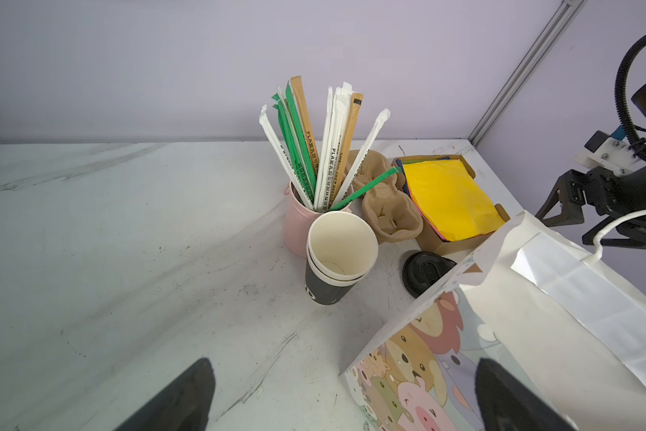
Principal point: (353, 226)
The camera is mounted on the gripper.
<question>Give the vector from the gripper fingertips to the black lid in inches, in the camera frame with x right, y down, z forward.</question>
<answer>(5.3, 0.7, 14.3)</answer>
